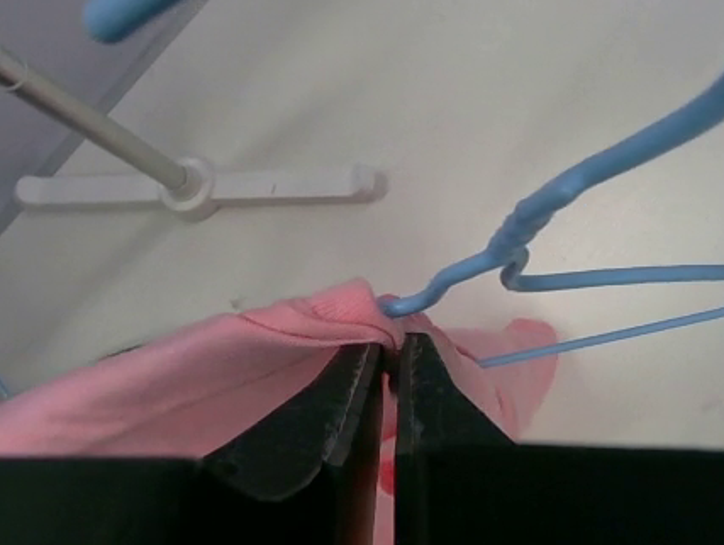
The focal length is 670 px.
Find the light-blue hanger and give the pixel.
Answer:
(623, 157)

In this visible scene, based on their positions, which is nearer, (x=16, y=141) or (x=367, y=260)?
(x=367, y=260)

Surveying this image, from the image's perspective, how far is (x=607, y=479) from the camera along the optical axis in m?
0.033

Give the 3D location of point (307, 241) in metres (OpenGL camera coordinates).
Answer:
(-0.051, 0.029, -0.645)

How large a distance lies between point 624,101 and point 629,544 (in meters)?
0.651

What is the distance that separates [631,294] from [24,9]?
606mm

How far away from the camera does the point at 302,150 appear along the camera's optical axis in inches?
26.38

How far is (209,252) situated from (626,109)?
425mm

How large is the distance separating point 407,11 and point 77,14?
32.7cm

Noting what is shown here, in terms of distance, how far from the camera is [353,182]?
2.050ft

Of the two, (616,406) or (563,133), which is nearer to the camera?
(616,406)

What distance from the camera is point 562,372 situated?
1.850 feet

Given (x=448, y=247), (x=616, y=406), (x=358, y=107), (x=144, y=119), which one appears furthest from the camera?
(x=144, y=119)

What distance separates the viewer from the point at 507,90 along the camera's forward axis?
25.13 inches

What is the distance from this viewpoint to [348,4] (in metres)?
0.702

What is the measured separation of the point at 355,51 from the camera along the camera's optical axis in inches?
26.96

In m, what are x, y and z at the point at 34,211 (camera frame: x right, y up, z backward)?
(-0.342, 0.064, -0.720)

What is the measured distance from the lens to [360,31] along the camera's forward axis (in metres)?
0.690
